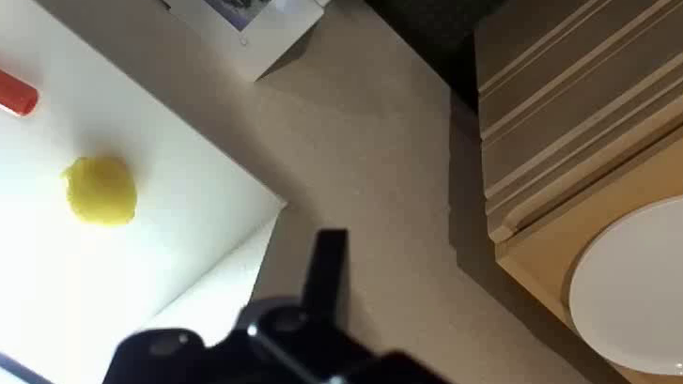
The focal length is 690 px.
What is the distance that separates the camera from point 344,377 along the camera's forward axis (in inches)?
3.70

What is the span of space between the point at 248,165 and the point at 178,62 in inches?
5.25

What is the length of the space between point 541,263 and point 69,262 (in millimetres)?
523

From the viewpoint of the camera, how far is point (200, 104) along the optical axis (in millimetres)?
706

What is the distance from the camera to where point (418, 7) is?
4.508 feet

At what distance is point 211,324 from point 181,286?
0.169 m

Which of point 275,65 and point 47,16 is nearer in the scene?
point 47,16

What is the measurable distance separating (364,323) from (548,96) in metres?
0.424

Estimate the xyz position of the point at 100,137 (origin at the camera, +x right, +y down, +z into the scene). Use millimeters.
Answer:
(-231, -53, 691)

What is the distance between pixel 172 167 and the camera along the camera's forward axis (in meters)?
0.702

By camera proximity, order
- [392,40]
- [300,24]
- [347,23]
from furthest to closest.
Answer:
[392,40]
[347,23]
[300,24]

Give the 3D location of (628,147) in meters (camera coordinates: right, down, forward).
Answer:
(0.305, -0.047, 0.706)

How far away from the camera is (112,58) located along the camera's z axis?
0.641 meters

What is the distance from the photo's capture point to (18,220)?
761 millimetres

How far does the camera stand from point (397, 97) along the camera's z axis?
111.4cm

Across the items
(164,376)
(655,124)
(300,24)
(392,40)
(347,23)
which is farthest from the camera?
(392,40)

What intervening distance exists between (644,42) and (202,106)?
51.7 centimetres

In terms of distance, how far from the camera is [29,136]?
0.698 meters

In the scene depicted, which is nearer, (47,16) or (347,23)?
(47,16)

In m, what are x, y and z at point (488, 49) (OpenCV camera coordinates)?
(0.262, -0.256, 1.208)

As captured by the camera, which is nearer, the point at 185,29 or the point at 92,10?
the point at 92,10

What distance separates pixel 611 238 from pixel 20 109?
59.2cm

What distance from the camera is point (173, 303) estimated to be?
796mm
